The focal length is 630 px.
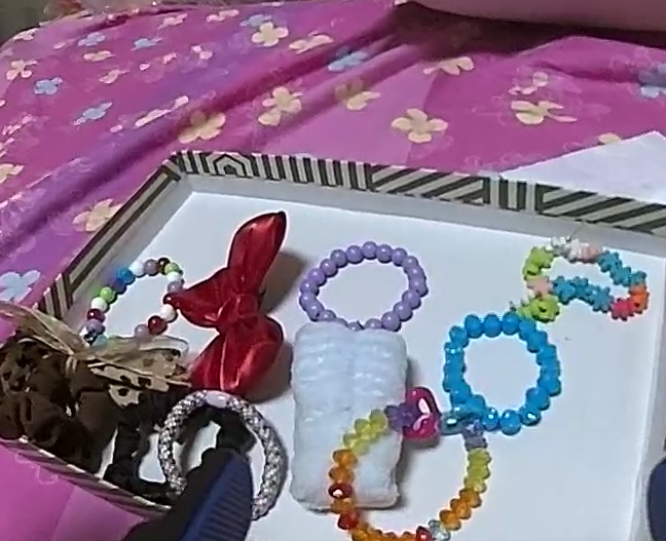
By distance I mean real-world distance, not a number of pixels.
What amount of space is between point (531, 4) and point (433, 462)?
0.410 meters

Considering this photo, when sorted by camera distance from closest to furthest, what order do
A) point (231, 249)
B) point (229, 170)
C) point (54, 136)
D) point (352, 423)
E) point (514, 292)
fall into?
point (352, 423)
point (514, 292)
point (231, 249)
point (229, 170)
point (54, 136)

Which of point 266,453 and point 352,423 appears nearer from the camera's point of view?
point 352,423

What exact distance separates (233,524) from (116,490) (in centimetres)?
16.0

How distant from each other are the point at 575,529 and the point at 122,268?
0.304 meters

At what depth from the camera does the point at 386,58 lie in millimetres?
528

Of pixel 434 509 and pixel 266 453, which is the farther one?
pixel 266 453

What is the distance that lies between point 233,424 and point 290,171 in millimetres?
179

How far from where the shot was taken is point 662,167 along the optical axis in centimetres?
38.2

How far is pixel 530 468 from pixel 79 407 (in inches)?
8.62

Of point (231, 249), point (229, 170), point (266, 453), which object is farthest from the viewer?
point (229, 170)

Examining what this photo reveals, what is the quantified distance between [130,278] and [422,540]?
248mm

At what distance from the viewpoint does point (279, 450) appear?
0.271 meters

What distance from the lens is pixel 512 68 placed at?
0.505m

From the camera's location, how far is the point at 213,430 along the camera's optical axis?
0.294 m

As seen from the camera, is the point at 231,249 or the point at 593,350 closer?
the point at 593,350

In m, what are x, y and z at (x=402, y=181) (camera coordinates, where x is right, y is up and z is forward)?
(0.040, 0.053, 0.367)

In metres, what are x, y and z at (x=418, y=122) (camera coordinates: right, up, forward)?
(0.064, 0.114, 0.471)

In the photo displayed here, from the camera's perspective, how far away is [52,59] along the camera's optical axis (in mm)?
737

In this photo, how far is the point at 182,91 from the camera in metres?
0.599

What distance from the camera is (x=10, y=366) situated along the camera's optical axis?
12.30 inches

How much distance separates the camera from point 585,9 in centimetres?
48.2

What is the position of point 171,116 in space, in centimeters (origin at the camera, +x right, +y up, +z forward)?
(-14.0, 13.0, 51.2)
